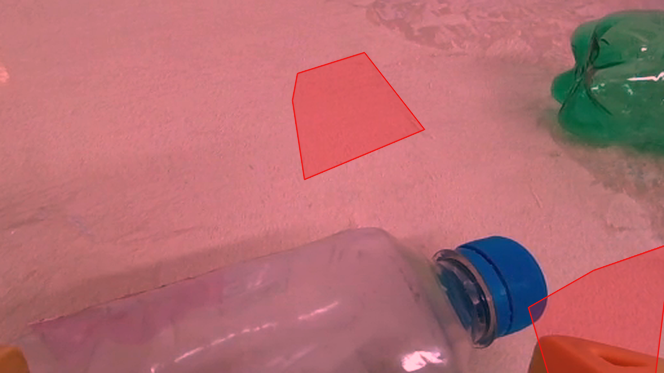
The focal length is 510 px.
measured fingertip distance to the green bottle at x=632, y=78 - 8.5in
